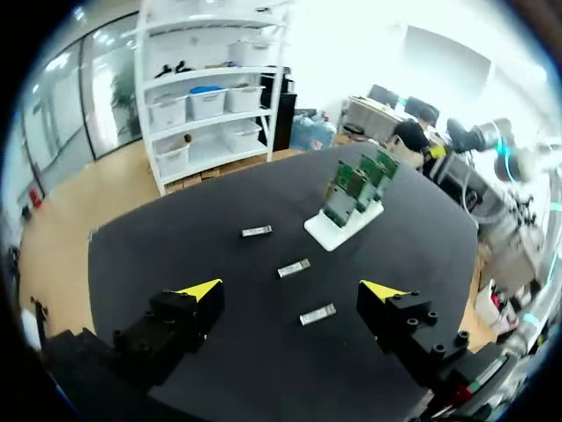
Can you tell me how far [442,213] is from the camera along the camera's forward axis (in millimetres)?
479

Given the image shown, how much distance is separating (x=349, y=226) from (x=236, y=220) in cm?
24.4

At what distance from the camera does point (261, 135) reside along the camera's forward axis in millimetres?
1904

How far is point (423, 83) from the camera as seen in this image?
1.75 m

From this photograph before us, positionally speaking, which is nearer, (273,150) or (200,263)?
(200,263)

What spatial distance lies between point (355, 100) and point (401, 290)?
292.3 cm

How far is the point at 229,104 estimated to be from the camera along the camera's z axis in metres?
1.32

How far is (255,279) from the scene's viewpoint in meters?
0.29

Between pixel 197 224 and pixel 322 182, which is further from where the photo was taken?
pixel 322 182

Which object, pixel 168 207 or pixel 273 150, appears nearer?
pixel 168 207

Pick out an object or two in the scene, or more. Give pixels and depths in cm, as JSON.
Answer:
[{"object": "stand", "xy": [341, 232], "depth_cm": 37.3}, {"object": "modules", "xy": [295, 267], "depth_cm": 30.1}]

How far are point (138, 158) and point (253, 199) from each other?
2369mm

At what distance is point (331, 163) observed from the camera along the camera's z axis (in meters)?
0.58

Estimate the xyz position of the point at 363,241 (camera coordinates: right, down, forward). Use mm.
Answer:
(174, 64, 364)

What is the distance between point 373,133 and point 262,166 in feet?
10.35

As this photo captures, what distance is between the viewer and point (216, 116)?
1.26 m

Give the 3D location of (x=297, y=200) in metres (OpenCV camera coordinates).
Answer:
(0.039, -0.024, 0.432)

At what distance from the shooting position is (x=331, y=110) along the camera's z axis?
2.53 m
